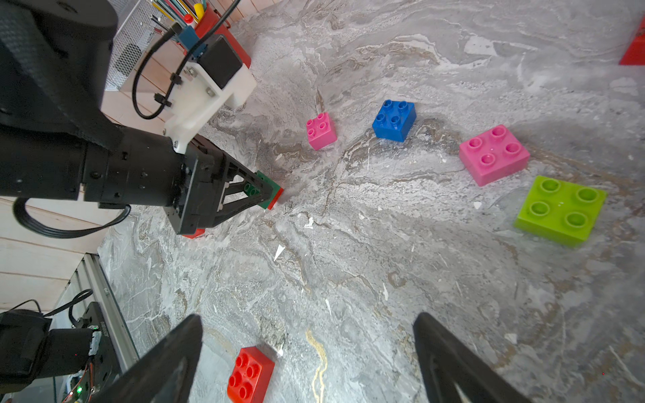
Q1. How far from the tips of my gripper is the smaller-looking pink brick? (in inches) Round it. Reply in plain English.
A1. roughly 9 in

